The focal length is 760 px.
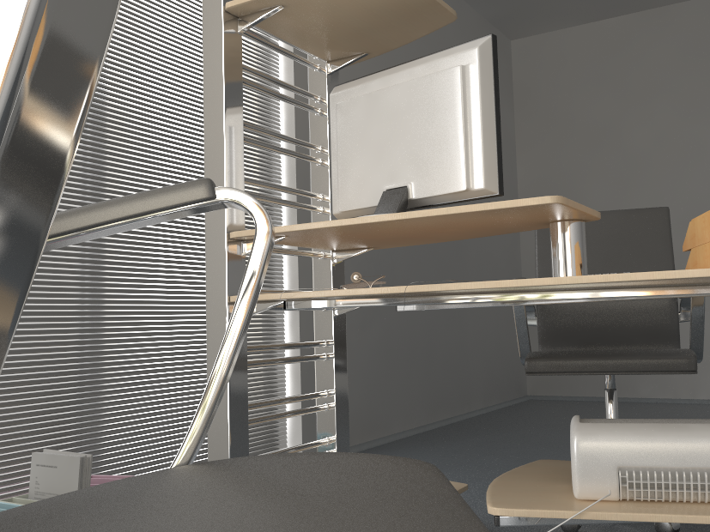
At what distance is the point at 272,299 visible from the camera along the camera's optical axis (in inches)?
71.0

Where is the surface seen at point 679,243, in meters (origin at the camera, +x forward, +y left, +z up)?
(5.60, -2.41, 0.17)

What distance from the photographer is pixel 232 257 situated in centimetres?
191

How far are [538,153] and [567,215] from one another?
4.75 m

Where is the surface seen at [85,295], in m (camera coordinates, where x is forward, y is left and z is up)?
(2.65, 0.93, -0.10)

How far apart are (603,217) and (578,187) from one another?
11.0ft

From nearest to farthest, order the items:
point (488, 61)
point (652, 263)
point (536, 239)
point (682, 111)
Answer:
1. point (488, 61)
2. point (652, 263)
3. point (536, 239)
4. point (682, 111)

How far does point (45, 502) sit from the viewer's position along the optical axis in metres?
0.61

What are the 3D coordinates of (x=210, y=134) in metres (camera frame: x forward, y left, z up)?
(1.94, 0.37, 0.34)

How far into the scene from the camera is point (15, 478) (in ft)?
7.85

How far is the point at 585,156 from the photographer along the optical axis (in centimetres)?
600

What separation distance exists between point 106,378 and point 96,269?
39 centimetres

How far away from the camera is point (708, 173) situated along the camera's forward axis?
5.51 m

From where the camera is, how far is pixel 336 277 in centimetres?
231

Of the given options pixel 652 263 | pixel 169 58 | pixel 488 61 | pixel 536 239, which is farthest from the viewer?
pixel 169 58

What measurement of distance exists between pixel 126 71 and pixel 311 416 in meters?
1.75

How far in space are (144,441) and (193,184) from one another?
7.77ft

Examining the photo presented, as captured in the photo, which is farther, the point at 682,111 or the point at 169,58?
the point at 682,111

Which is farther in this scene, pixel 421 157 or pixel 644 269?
pixel 644 269

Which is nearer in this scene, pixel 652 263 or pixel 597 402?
pixel 652 263

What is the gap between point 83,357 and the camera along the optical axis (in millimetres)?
2634

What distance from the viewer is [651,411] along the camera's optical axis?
16.8 feet

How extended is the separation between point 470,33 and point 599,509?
15.5ft
